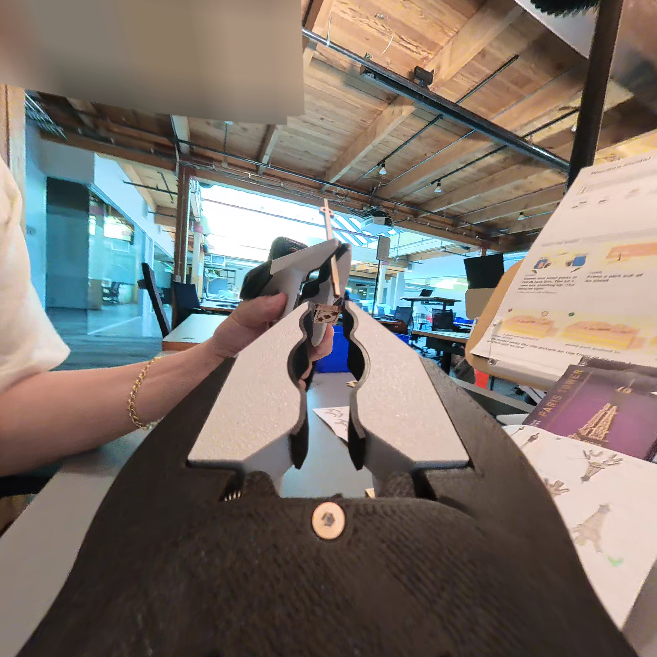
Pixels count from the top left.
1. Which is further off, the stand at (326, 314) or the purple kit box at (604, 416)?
The purple kit box
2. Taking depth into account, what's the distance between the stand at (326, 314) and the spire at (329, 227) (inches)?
Approx. 3 inches
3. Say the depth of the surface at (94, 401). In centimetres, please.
Approx. 25 centimetres
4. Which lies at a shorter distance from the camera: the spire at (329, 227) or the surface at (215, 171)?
The spire at (329, 227)
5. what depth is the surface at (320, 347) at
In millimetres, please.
Approx. 229 millimetres
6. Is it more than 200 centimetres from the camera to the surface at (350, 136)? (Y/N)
Y
